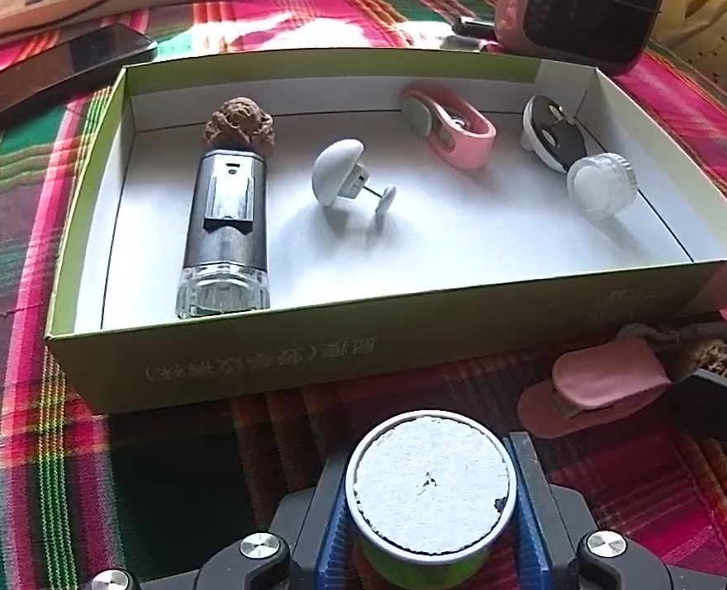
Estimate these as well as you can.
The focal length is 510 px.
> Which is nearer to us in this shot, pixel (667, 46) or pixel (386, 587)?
pixel (386, 587)
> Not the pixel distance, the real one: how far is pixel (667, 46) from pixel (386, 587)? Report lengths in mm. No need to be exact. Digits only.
688
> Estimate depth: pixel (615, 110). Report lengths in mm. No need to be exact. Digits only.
229
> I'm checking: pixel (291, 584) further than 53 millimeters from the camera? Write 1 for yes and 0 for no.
1
